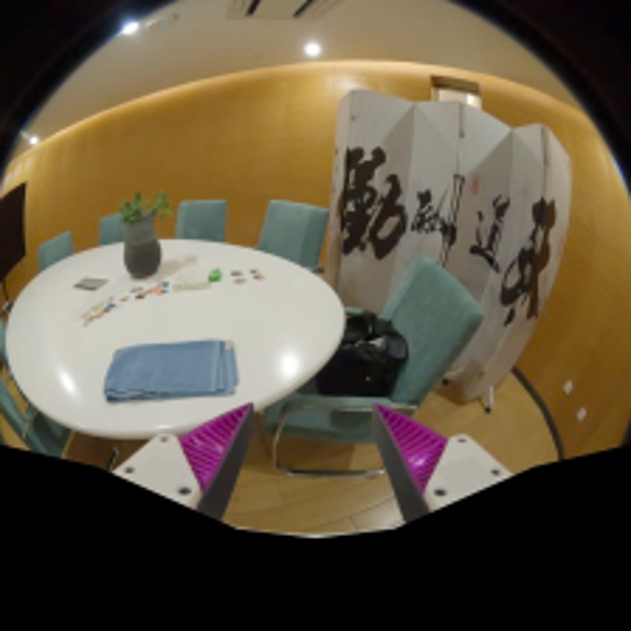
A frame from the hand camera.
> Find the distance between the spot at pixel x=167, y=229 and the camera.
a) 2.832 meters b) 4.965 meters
a
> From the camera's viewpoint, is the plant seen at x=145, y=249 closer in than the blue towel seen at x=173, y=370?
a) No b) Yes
a
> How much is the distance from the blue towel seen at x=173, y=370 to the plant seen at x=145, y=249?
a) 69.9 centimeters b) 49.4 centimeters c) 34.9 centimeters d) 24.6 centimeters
a
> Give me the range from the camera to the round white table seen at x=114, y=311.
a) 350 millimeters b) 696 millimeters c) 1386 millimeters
b
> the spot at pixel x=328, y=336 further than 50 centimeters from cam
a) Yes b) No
a
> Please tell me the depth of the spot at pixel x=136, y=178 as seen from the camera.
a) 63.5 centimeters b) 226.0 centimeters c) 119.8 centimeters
b
